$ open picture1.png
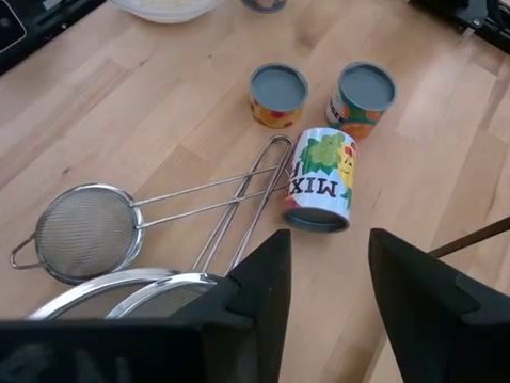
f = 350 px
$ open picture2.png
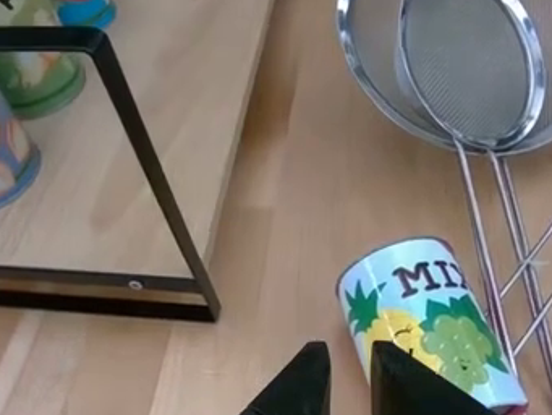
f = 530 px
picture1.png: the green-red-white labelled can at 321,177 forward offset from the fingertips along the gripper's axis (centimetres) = 20
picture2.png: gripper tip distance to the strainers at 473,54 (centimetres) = 29
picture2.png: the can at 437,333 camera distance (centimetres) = 22
